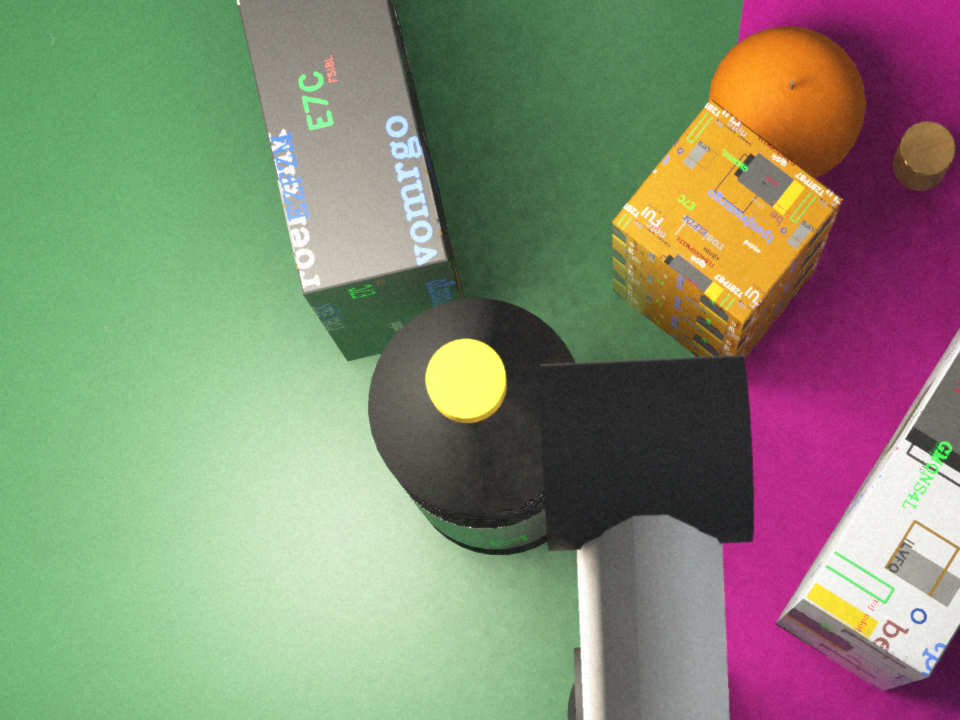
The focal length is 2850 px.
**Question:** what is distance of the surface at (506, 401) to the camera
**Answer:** The depth is 1.10 metres.

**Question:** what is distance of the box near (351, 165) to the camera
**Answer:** The depth is 1.20 metres.

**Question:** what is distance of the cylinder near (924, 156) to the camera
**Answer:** The depth is 1.36 metres.

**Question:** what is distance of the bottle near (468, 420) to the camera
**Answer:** The depth is 1.08 metres.

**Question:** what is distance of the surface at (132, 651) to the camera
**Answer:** The depth is 1.38 metres.

